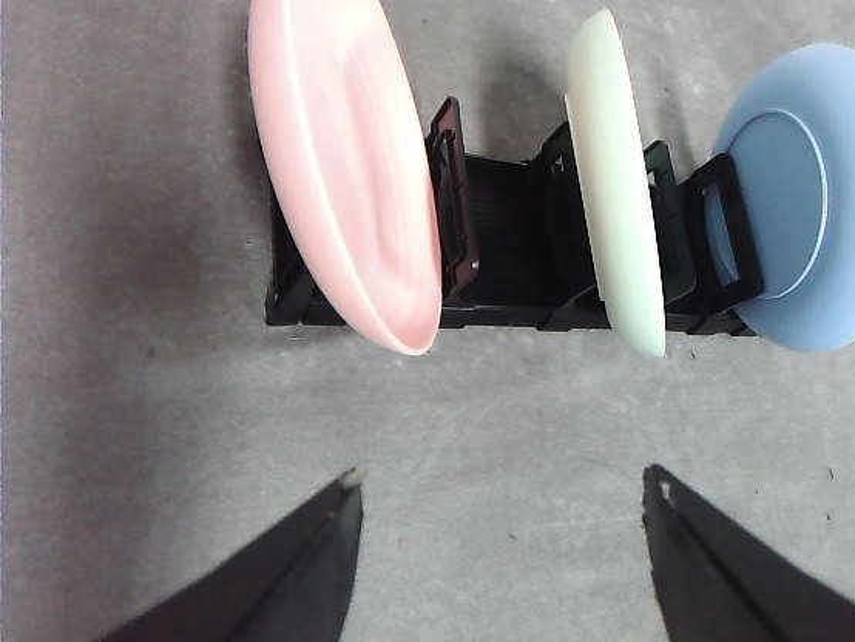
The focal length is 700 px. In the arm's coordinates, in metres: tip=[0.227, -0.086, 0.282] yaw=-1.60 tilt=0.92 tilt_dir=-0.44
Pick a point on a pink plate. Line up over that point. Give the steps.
Pink plate: pixel (334, 105)
Going straight down, the gripper lands at: (251, 602)
Error right in the picture ≈ -0.012 m (measured in the arm's xy plane; from this camera angle, the point appears right of the landing spot)
Error up in the picture ≈ 0.215 m
Picture right, in the arm's axes = (cos(yaw), sin(yaw)) = (cos(-1.60), sin(-1.60)) = (-0.029, -1.000)
Picture up, in the arm's axes = (-sin(yaw), cos(yaw)) = (1.000, -0.029)
Move = error right * picture right + error up * picture up = -0.012 * (-0.029, -1.000) + 0.215 * (1.000, -0.029) = (0.215, 0.006) m
Goal = tip + move = (0.227, -0.086) + (0.215, 0.006) = (0.442, -0.080) m
Distance to move = sqrt(0.215^2 + 0.006^2) = 0.215 m
Lined up before the move (within 0.02 m)? 0.215 >= 0.02, so no
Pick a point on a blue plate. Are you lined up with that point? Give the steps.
Blue plate: pixel (818, 136)
Going straight down, the gripper lands at: (251, 602)
Error right in the picture ≈ 0.262 m
Error up in the picture ≈ 0.258 m
Picture right, in the arm's axes = (cos(yaw), sin(yaw)) = (cos(-1.60), sin(-1.60)) = (-0.029, -1.000)
Picture up, in the arm's axes = (-sin(yaw), cos(yaw)) = (1.000, -0.029)
Move = error right * picture right + error up * picture up = 0.262 * (-0.029, -1.000) + 0.258 * (1.000, -0.029) = (0.250, -0.269) m
Goal = tip + move = (0.227, -0.086) + (0.250, -0.269) = (0.477, -0.355) m
Distance to move = sqrt(0.250^2 + (-0.269)^2) = 0.367 m
Lined up (within 0.02 m)? 0.367 >= 0.02, so no
